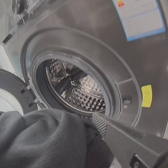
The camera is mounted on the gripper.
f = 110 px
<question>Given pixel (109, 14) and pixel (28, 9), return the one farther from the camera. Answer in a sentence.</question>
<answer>Between pixel (109, 14) and pixel (28, 9), the greater distance from the camera belongs to pixel (28, 9).</answer>
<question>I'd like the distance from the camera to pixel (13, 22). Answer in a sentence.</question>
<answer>Pixel (13, 22) is at a depth of 255mm.</answer>
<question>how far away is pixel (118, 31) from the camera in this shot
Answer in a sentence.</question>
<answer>The depth of pixel (118, 31) is 177mm.</answer>
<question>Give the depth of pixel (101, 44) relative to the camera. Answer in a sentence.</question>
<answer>Relative to the camera, pixel (101, 44) sits at a depth of 206mm.</answer>
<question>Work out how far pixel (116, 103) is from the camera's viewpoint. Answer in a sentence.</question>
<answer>The image puts pixel (116, 103) at a depth of 281mm.</answer>
